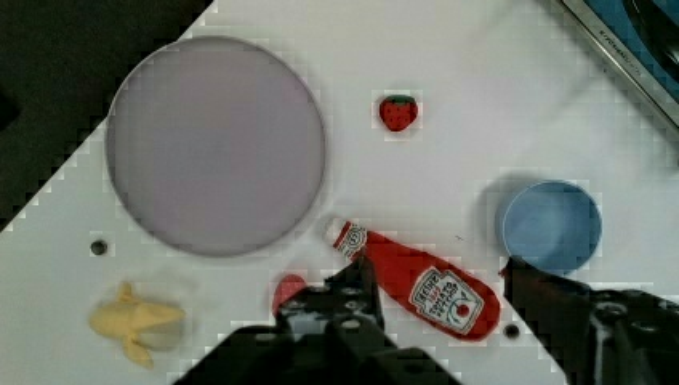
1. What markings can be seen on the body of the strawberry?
The strawberry is marked with small dark specks like seeds.
2. So how far away from us is the surface at (454, 323) in this picture?
53.3 cm
3. Range to the spot @ (447, 97)?
57.8 cm
4. Work out how far the Ketchup @ (420, 281) is from the camera's viewpoint.
53.5 cm
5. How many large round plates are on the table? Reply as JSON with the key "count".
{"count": 1}
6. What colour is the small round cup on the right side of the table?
The cup is blue.
